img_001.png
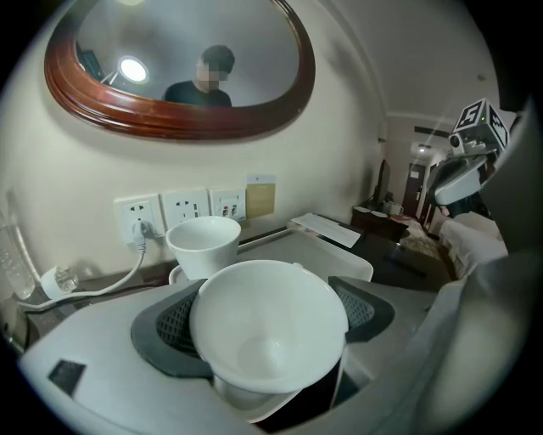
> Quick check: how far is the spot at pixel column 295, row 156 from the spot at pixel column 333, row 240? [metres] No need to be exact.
0.29 meters.
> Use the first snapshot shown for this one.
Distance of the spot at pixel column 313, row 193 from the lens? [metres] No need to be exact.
0.53 meters.
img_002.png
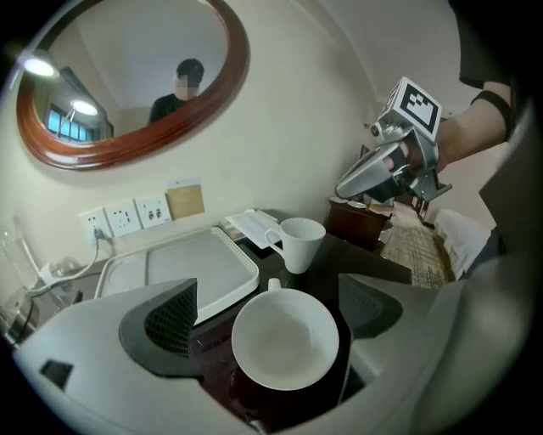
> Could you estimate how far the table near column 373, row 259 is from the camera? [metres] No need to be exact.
0.26 meters.
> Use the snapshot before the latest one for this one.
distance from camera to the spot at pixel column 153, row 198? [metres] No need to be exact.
0.19 meters.
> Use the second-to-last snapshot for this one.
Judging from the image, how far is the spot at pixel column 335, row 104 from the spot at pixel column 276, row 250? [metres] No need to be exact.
0.73 meters.
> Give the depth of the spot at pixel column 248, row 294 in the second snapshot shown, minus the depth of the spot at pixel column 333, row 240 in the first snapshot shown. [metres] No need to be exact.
-0.14 meters.
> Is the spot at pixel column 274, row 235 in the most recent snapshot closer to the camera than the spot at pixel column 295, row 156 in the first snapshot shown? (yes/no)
Yes.
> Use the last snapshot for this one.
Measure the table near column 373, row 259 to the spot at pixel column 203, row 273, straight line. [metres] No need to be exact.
0.40 meters.
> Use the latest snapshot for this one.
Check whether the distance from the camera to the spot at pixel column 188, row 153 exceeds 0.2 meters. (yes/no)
Yes.
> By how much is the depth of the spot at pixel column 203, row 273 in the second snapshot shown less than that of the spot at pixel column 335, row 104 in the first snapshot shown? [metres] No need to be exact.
0.24 meters.
